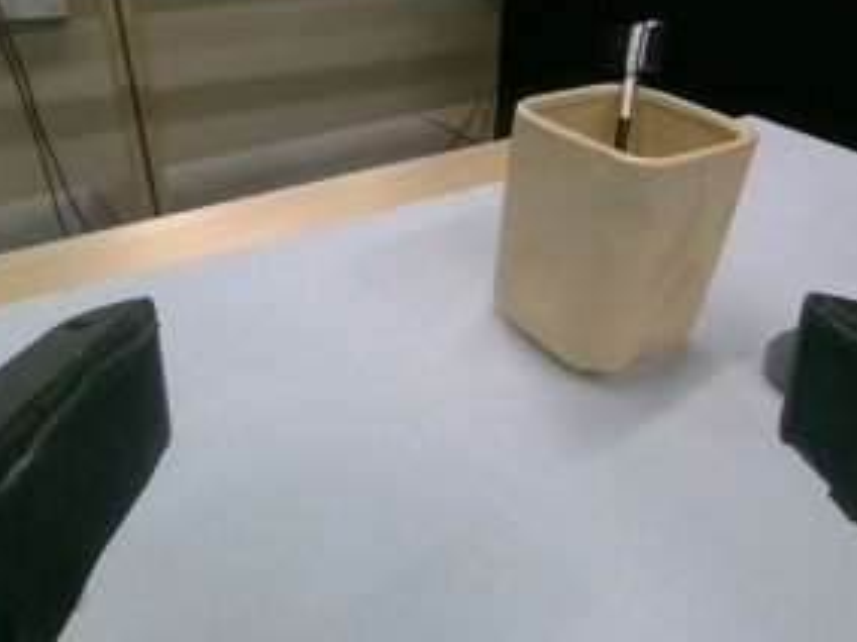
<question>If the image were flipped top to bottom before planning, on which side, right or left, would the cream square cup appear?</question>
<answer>right</answer>
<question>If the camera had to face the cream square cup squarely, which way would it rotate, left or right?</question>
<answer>right</answer>
